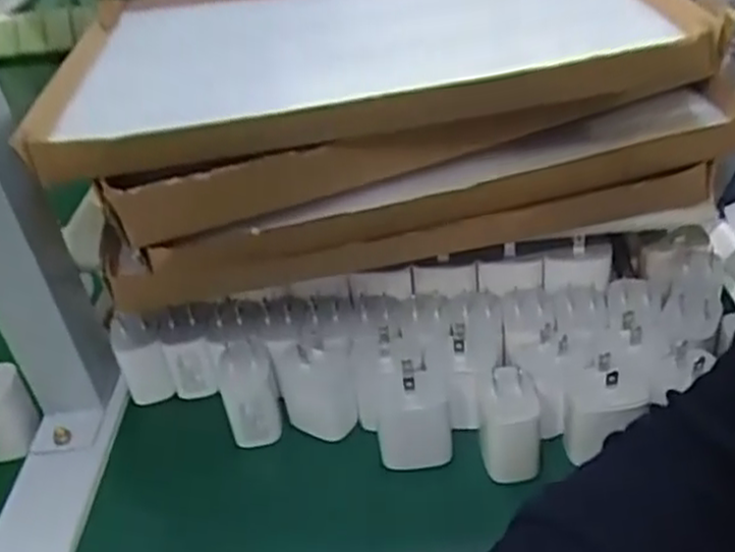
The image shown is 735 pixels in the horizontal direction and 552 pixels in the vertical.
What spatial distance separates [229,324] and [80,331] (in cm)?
9.1

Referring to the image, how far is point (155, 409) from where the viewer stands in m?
0.499

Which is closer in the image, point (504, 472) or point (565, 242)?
point (504, 472)

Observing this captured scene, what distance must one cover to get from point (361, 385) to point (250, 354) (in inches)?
2.65

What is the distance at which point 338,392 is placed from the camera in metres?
0.431

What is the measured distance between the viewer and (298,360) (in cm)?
43.6

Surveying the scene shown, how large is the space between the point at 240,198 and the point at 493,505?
0.238 meters

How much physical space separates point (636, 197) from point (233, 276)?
0.758 ft

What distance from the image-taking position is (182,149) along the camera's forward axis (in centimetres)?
38.7

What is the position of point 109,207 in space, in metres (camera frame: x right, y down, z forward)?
(-0.129, -0.034, 0.387)

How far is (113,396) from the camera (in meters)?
0.488

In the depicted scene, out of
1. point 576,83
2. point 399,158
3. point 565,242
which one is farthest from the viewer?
point 565,242

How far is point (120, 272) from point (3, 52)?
891 millimetres

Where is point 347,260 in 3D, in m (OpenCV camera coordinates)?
(-0.011, -0.009, 0.430)

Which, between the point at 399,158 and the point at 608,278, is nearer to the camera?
the point at 399,158

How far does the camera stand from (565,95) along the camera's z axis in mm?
387

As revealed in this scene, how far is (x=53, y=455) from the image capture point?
0.467m

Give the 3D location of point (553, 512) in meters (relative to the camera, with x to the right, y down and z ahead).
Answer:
(0.080, 0.102, 0.335)

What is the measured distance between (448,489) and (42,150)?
29.2 cm

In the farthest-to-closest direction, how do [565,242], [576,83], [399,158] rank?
[565,242] → [399,158] → [576,83]

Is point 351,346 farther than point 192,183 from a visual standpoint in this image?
Yes

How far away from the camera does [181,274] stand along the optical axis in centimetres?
41.2

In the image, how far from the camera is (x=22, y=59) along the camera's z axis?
114.4 centimetres
